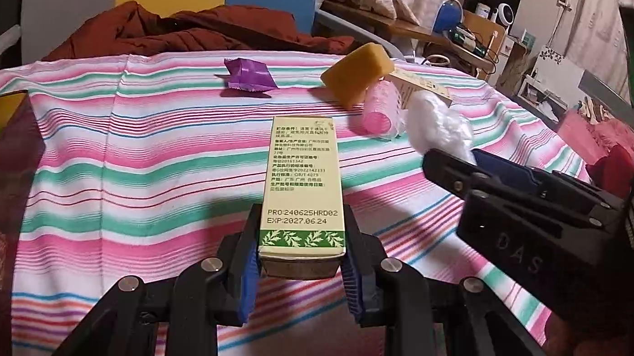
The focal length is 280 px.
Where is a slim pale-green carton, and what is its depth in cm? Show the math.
Pixel: (304, 182)
Endpoints: (264, 188), (341, 189)
Apparent size = √((341 - 264)² + (189 - 188)²) = 77 px
Real size ≈ 3.0 cm
Depth = focal length · real size / apparent size = 280 · 3.0 / 77 = 10.9 cm
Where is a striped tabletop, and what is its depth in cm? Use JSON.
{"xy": [125, 182], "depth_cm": 16.4}
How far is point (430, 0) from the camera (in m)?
1.46
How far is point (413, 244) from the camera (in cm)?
16.8
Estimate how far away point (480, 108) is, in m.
0.47
